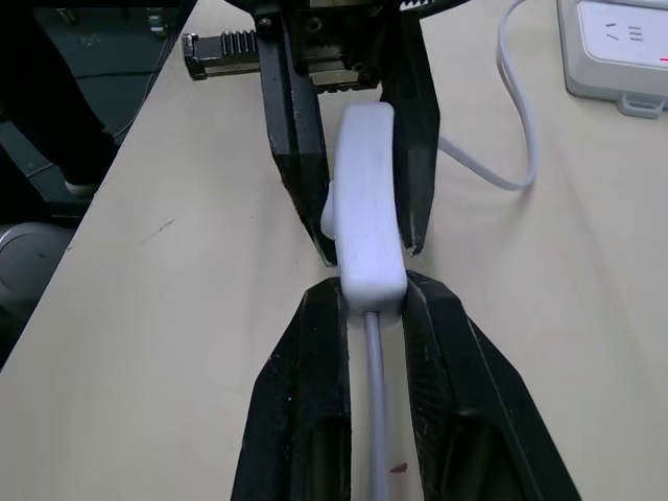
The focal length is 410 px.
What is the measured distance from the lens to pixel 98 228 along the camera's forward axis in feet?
0.676

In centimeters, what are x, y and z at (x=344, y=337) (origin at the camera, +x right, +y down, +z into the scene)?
(0.3, 1.5, 7.3)

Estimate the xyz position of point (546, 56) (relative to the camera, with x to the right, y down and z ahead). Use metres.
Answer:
(0.151, -0.135, 0.283)

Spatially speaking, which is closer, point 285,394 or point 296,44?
point 285,394

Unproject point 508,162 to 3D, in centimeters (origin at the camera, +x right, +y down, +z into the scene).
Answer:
(10.1, -5.0, 23.1)

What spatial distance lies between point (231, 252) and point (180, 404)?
0.235 feet

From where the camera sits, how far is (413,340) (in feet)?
0.259

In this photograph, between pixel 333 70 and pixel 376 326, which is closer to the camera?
pixel 376 326

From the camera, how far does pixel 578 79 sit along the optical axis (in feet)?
0.844

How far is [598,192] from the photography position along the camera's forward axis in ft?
0.729

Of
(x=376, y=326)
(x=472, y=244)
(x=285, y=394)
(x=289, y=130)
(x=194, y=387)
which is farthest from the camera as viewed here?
(x=472, y=244)

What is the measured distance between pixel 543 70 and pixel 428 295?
0.267 m

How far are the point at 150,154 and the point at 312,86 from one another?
0.475 ft

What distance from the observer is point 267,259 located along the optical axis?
197mm

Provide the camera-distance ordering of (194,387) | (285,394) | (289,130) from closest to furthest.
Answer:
(285,394), (289,130), (194,387)

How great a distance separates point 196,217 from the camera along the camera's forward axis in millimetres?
209

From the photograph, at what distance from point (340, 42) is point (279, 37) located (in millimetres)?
19

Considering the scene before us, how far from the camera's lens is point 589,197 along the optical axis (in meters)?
0.220

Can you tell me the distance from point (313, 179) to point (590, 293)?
0.498 feet

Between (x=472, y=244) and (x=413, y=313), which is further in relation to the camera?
(x=472, y=244)

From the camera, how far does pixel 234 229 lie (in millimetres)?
206

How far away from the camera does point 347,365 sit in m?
0.067

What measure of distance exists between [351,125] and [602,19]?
10.65 inches
